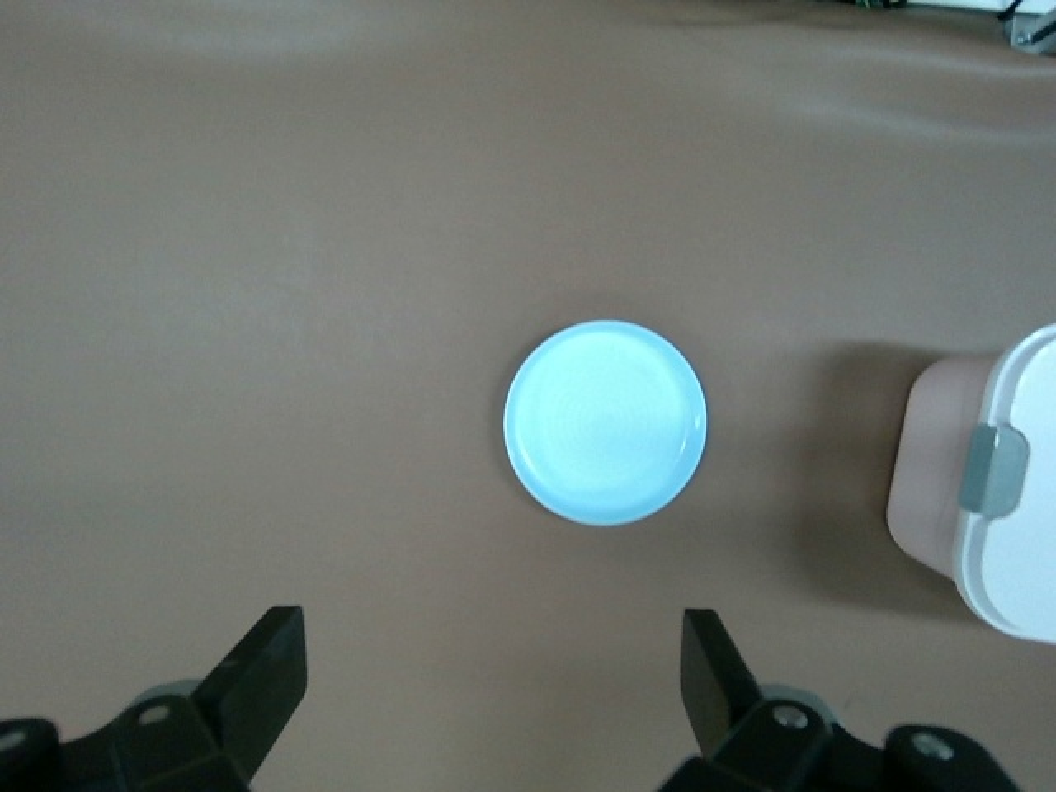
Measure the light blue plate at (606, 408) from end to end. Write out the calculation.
Actual span ≈ 18.8 cm
Opposite edges: (533, 495), (678, 350)
Span in pixels = √((678 - 533)² + (495 - 350)²) = 205 px
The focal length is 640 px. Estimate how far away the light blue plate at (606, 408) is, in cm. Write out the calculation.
Depth = focal length × actual span / span in pixels = 640 × 18.8 / 205 = 58.7 cm
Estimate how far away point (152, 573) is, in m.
0.589
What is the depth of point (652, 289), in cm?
59.9
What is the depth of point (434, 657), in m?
0.605
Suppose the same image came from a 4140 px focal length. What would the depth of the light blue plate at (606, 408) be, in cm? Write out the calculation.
Depth = focal length × actual span / span in pixels = 4140 × 18.8 / 205 = 379.7 cm
